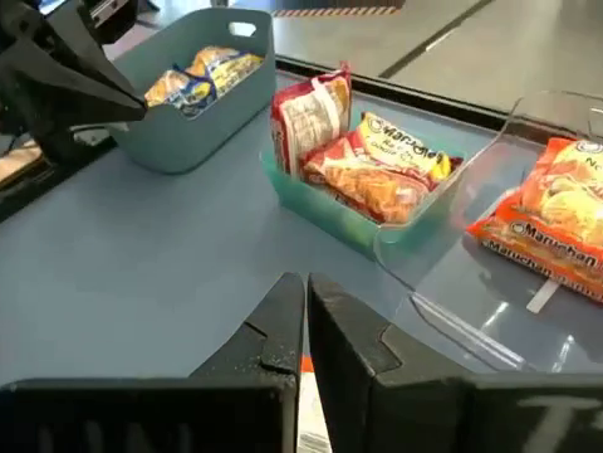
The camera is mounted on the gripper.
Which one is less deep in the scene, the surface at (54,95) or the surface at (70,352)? surface at (54,95)
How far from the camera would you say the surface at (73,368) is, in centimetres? 38
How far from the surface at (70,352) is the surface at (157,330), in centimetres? 9
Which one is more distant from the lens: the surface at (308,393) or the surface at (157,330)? surface at (157,330)
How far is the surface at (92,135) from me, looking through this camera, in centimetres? 62
